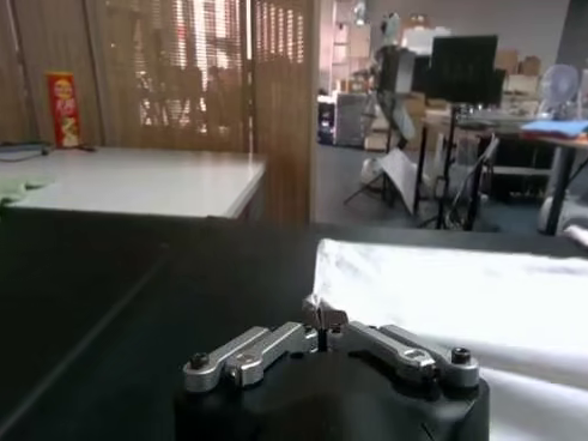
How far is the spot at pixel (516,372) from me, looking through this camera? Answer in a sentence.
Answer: The range from the camera to the spot at pixel (516,372) is 29 centimetres.
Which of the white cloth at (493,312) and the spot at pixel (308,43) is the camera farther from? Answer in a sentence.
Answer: Checking the white cloth at (493,312) against the spot at pixel (308,43), the farther from the camera turns out to be the spot at pixel (308,43).
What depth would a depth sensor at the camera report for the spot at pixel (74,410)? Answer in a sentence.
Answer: The distance from the camera to the spot at pixel (74,410) is 25 centimetres.
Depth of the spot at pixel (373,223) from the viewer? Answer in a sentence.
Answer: In this image, the depth of the spot at pixel (373,223) is roughly 295 centimetres.
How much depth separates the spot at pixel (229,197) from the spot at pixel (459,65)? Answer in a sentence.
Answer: How much farther the spot at pixel (459,65) is than the spot at pixel (229,197) from the camera: 130 centimetres.
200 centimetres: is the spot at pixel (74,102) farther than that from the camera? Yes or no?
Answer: No
